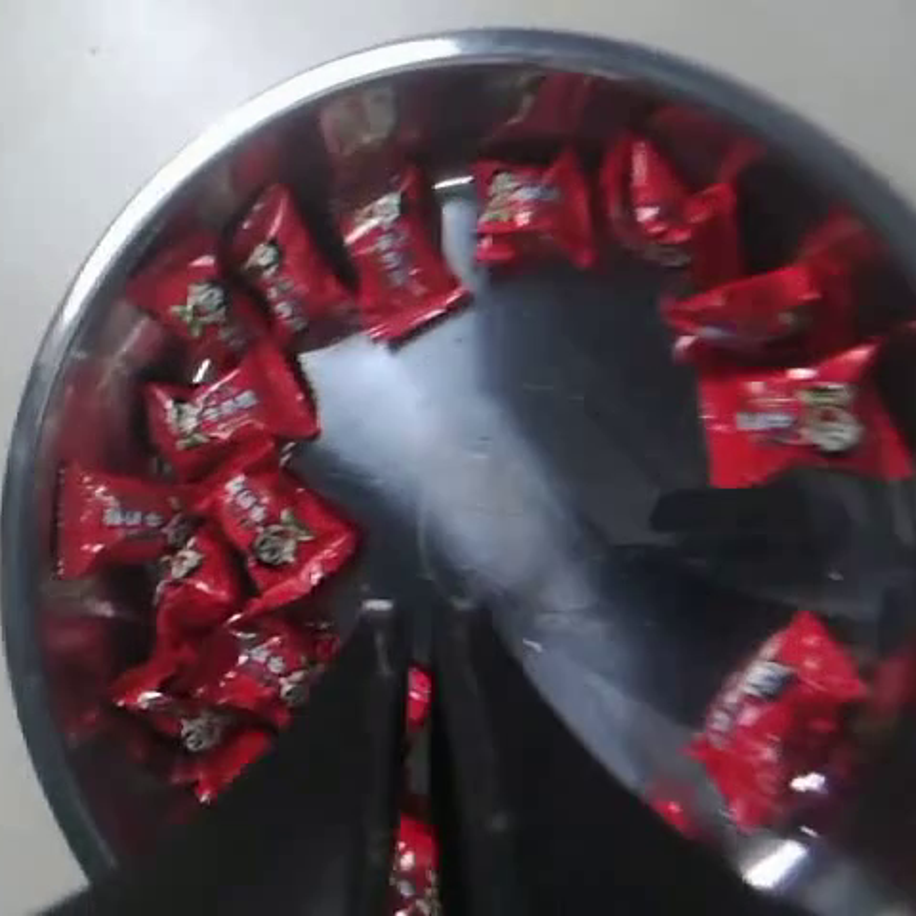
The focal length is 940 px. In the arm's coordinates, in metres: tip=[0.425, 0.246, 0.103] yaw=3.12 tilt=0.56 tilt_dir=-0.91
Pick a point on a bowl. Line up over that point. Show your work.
Bowl: at (18, 520)
Going straight down, the gripper lands at: (590, 586)
Error right in the image ≈ -0.135 m
Error up in the image ≈ 0.013 m
Image right, in the arm's axes = (cos(yaw), sin(yaw)) = (cos(3.12), sin(3.12)) = (-1.000, 0.022)
Image up, in the arm's axes = (-sin(yaw), cos(yaw)) = (-0.022, -1.000)
Move = error right × image right + error up × image up = -0.135 × (-1.000, 0.022) + 0.013 × (-0.022, -1.000) = (0.135, -0.016) m
Goal = tip + move = (0.425, 0.246) + (0.135, -0.016) = (0.560, 0.230) m
Length of the move = √(0.135² + (-0.016)²) = 0.136 m
Lined up already (within 0.02 m)? 0.136 ≥ 0.02, so no
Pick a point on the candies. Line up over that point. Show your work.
Candies: at (231, 411)
Going straight down, the gripper lands at: (590, 586)
Error right in the image ≈ -0.092 m
Error up in the image ≈ 0.042 m
Image right, in the arm's axes = (cos(yaw), sin(yaw)) = (cos(3.12), sin(3.12)) = (-1.000, 0.022)
Image up, in the arm's axes = (-sin(yaw), cos(yaw)) = (-0.022, -1.000)
Move = error right × image right + error up × image up = -0.092 × (-1.000, 0.022) + 0.042 × (-0.022, -1.000) = (0.091, -0.044) m
Goal = tip + move = (0.425, 0.246) + (0.091, -0.044) = (0.516, 0.202) m
Length of the move = √(0.091² + (-0.044)²) = 0.101 m
Lined up already (within 0.02 m)? 0.101 ≥ 0.02, so no
